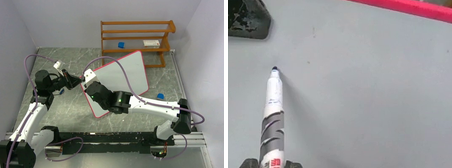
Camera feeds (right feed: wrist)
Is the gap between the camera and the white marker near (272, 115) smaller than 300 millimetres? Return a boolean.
True
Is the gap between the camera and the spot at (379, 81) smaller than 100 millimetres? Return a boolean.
False
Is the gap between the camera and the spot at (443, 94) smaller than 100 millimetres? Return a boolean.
False
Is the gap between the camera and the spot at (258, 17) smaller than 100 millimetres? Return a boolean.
False
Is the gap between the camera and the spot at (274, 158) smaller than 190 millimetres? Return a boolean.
True
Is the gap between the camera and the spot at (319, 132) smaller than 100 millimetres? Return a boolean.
False
